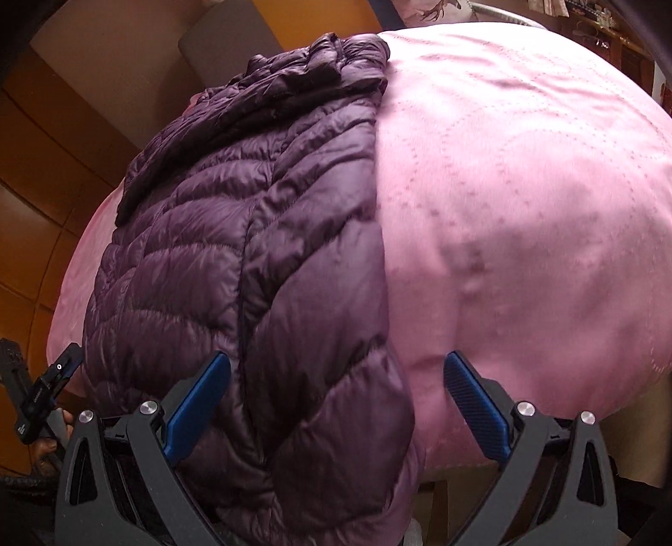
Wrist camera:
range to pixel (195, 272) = 152mm
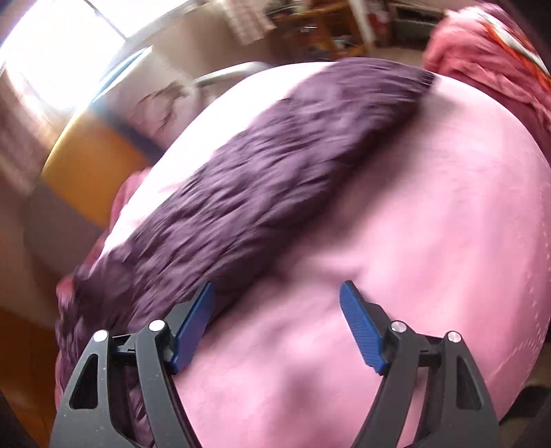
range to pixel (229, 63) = 1061mm
